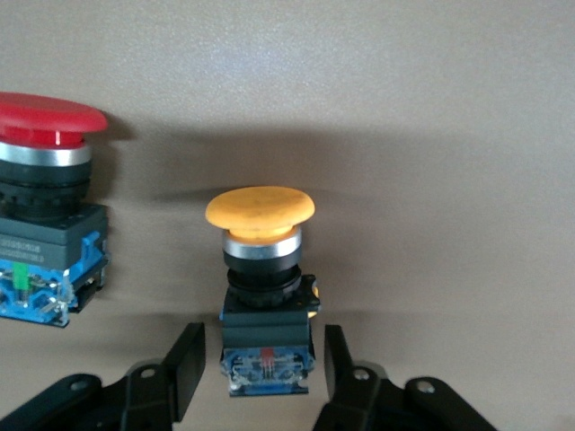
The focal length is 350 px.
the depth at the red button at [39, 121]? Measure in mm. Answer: 103 millimeters.
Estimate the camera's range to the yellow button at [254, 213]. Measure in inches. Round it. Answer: 5 inches.
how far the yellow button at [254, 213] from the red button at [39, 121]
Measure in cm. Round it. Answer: 7 centimeters.
